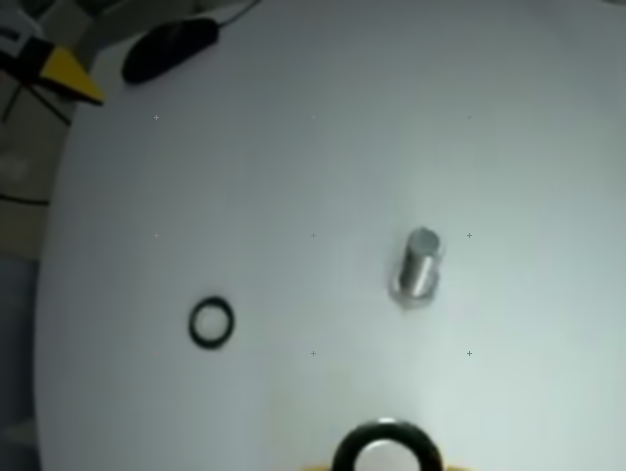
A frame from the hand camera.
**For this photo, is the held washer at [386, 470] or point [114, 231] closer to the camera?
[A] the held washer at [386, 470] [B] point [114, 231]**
[A]

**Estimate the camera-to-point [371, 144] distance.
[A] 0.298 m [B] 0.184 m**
[A]

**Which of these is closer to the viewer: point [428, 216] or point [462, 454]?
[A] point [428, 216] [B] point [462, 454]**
[B]

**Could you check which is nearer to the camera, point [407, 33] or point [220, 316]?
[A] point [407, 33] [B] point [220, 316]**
[B]

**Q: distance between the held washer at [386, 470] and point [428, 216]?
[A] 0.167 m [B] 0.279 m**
[A]

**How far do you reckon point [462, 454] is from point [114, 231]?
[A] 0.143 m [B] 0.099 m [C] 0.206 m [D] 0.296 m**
[D]

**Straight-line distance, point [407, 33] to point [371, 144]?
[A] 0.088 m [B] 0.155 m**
[B]

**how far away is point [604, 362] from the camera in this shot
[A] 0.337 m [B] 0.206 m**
[B]

